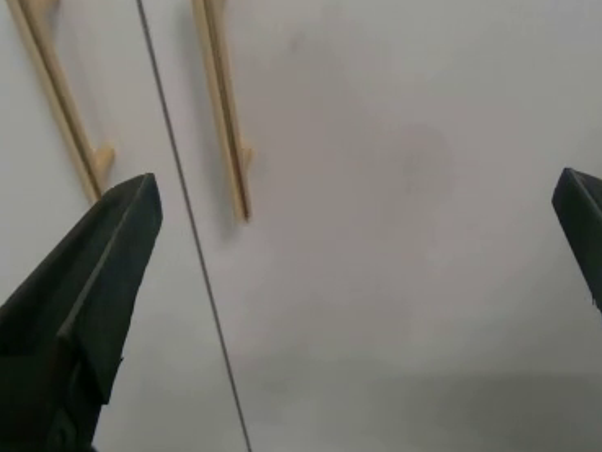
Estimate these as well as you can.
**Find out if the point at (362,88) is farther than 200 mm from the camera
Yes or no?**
Yes

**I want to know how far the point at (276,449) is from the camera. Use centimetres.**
54.0 cm

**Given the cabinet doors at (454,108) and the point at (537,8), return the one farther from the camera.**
The cabinet doors at (454,108)

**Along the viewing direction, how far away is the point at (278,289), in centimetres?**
36.9 cm

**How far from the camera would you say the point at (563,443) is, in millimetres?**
510 mm

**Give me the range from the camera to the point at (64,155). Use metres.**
0.297 m

